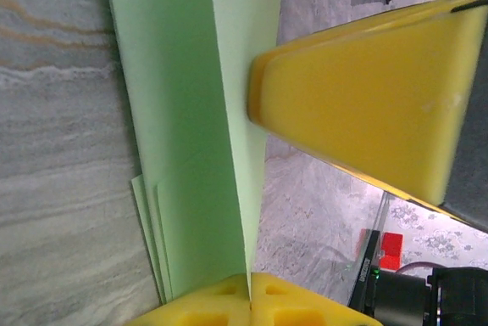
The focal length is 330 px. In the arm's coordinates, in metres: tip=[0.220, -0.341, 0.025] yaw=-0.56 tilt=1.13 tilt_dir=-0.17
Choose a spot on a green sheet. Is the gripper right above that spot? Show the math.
Green sheet: at (194, 22)
Where the gripper would land: (207, 282)
Error right in the picture: about -0.022 m
Error up in the picture: about 0.067 m
Picture right, in the arm's axes = (cos(yaw), sin(yaw)) = (cos(-0.56), sin(-0.56)) = (0.847, -0.531)
Picture up, in the arm's axes = (-sin(yaw), cos(yaw)) = (0.531, 0.847)
Move = error right * picture right + error up * picture up = -0.022 * (0.847, -0.531) + 0.067 * (0.531, 0.847) = (0.017, 0.068) m
Goal = tip + move = (0.220, -0.341) + (0.017, 0.068) = (0.237, -0.273) m
Distance to move = sqrt(0.017^2 + 0.068^2) = 0.070 m
Lined up (within 0.02 m)? 0.070 >= 0.02, so no
